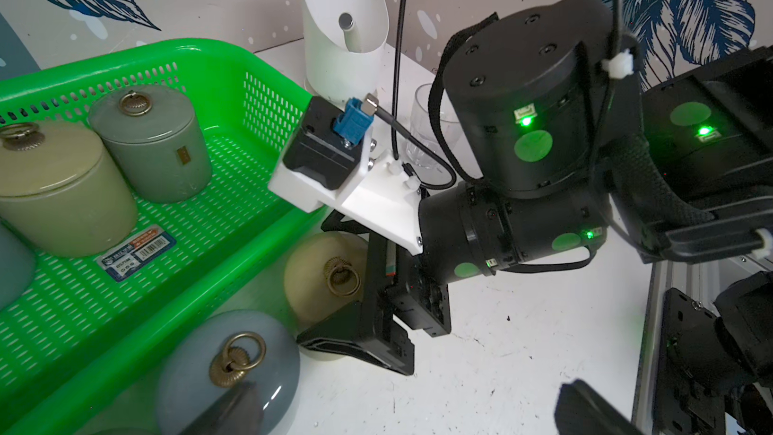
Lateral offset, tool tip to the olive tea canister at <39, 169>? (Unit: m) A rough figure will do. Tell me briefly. About 0.27 metres left, I think.
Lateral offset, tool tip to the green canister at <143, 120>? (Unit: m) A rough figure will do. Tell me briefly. About 0.24 metres left, I think.
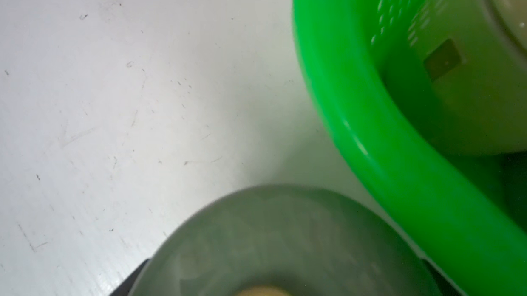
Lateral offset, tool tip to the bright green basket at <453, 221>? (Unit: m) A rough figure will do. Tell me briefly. About 0.03 metres right, I think.
